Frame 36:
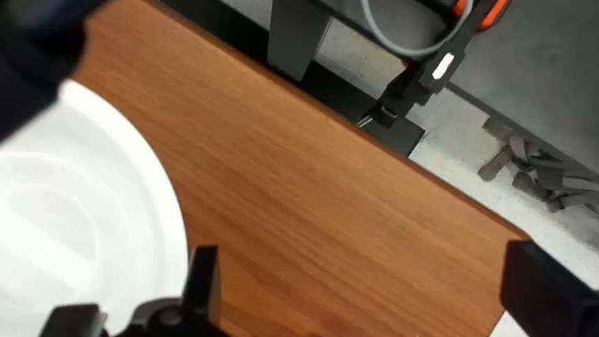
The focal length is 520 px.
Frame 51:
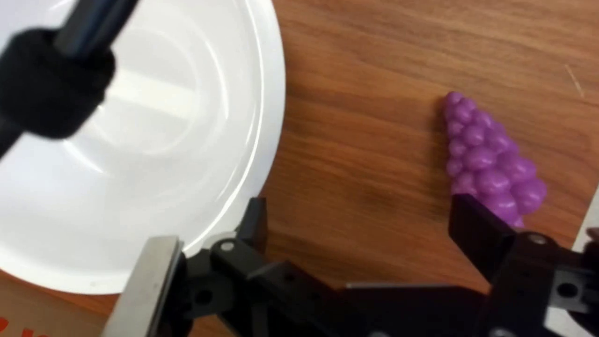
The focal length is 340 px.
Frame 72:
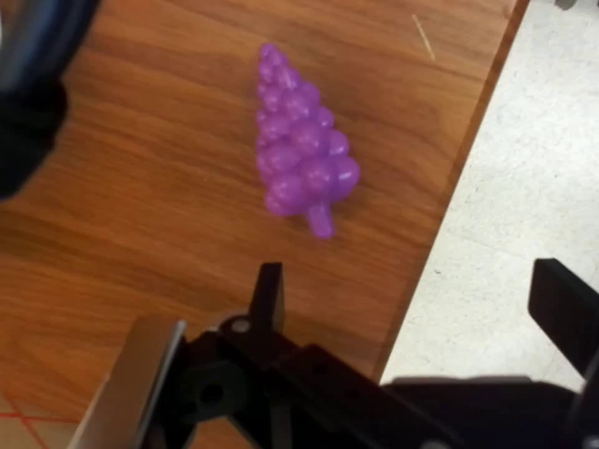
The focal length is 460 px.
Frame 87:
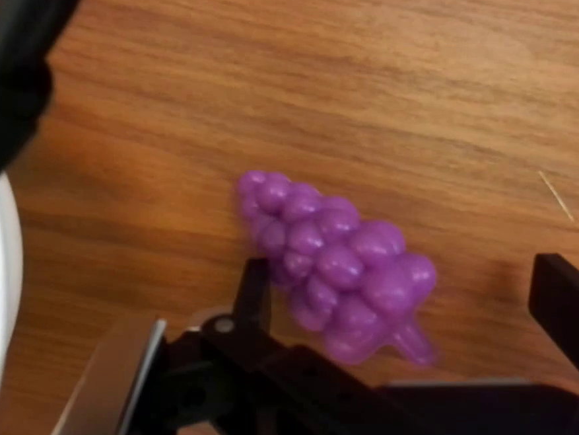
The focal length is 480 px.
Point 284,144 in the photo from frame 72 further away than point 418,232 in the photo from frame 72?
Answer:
No.
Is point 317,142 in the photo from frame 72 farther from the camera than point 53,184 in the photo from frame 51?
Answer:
No.
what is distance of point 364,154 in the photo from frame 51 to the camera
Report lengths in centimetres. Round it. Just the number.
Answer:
22
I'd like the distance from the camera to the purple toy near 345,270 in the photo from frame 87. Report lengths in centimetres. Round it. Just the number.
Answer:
16
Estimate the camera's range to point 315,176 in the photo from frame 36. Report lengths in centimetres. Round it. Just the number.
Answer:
35
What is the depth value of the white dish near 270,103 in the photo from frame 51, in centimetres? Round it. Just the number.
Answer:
15
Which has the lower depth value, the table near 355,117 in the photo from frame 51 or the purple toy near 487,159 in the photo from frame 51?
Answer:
purple toy
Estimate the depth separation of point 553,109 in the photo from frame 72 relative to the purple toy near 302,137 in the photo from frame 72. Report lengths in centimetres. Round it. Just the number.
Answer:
72
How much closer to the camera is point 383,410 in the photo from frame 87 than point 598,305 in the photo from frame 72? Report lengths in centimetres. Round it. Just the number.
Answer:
4
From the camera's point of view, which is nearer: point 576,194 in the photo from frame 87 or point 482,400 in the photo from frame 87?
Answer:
point 482,400 in the photo from frame 87
